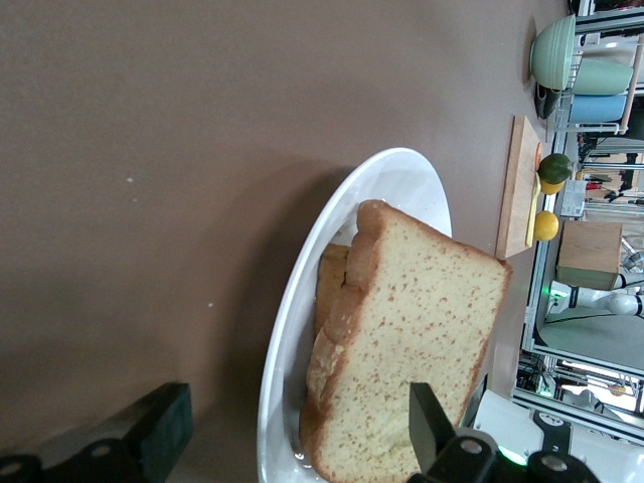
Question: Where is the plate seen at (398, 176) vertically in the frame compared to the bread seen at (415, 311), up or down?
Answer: Up

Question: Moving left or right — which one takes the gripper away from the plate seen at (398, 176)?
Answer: Left

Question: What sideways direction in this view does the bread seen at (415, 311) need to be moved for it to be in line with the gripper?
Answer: Left

